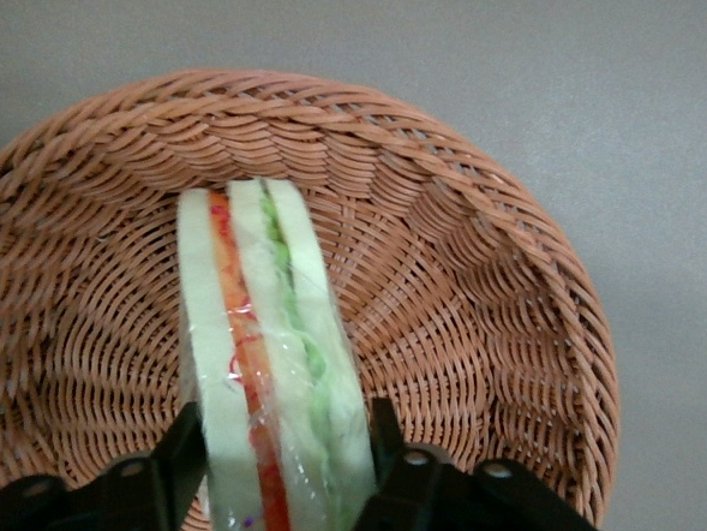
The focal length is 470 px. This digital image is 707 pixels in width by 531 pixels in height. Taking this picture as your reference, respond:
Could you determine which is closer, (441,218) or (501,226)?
(501,226)

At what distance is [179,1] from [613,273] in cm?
24.1

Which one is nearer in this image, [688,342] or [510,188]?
[510,188]

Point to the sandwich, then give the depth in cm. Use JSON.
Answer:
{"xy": [274, 369], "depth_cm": 13.4}

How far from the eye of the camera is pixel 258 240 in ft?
0.495

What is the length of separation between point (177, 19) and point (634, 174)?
0.224 m

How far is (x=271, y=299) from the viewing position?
14.2cm

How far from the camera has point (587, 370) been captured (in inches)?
7.02

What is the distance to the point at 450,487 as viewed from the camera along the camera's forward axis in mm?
109

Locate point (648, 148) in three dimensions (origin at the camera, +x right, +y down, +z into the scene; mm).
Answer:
(142, -56, 222)

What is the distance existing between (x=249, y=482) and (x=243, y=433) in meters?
0.013

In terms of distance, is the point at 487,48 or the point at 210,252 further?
the point at 487,48

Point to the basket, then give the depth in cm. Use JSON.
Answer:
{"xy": [495, 284], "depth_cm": 19.8}

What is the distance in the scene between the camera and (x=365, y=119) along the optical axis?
0.538 ft

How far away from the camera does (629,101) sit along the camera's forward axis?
0.714ft

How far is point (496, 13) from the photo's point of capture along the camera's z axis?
209mm

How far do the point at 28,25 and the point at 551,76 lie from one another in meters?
0.235

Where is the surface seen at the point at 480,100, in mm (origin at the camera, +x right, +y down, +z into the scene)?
(59, -77, 215)

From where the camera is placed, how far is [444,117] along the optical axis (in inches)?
8.52
